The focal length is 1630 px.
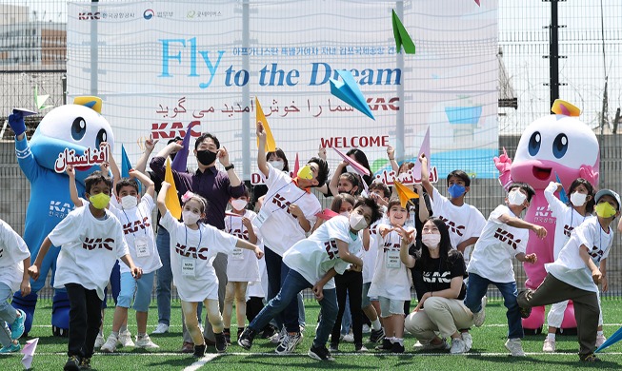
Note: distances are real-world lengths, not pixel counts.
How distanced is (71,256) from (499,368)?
11.0 ft

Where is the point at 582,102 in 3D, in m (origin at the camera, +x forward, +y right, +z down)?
(22.53, 3.75, -1.15)

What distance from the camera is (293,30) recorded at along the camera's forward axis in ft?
72.0

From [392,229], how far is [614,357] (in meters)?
2.11

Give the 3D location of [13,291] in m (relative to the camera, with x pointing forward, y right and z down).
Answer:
(13.59, -2.47, 0.88)

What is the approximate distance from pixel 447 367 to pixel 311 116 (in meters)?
9.81

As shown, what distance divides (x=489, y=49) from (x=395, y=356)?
9072 millimetres

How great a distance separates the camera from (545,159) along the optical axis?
16.6 metres

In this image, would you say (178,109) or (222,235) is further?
(178,109)

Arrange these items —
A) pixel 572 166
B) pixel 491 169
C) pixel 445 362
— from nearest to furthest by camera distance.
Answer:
pixel 445 362, pixel 572 166, pixel 491 169

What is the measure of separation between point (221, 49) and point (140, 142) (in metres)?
1.69

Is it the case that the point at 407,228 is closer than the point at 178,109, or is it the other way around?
the point at 407,228

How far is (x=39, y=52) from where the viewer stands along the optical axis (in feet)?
80.6

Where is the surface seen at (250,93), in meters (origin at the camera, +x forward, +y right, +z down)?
(21.89, -0.82, -1.23)

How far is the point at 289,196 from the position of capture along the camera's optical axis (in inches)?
570

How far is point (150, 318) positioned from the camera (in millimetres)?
19246

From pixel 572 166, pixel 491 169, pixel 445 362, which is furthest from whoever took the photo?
pixel 491 169

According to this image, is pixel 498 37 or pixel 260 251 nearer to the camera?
pixel 260 251

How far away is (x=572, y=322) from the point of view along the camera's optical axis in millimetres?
16004

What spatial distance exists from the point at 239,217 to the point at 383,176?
5.40ft

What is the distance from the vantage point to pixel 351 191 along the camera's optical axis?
14873 millimetres

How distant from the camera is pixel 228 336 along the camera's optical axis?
14.9 m

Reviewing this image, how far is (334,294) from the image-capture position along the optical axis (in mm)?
13361
